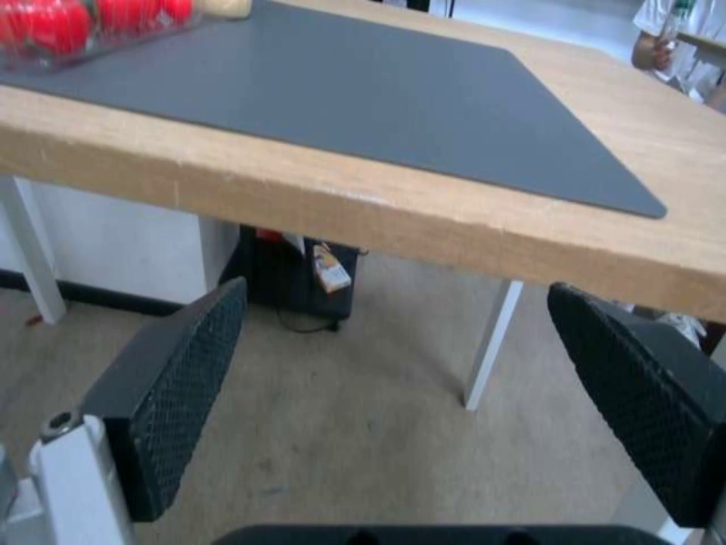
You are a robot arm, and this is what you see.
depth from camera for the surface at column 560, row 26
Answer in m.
It's 2.457 meters away.
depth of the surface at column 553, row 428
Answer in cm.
104.6 centimeters, roughly.
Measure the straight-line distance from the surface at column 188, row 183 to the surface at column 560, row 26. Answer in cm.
My estimate is 296.3 centimeters.
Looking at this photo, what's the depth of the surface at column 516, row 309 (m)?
It's roughly 1.396 meters from the lens.
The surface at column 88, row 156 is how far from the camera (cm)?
Depth: 16.9 centimeters.
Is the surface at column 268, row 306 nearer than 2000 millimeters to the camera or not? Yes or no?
Yes.
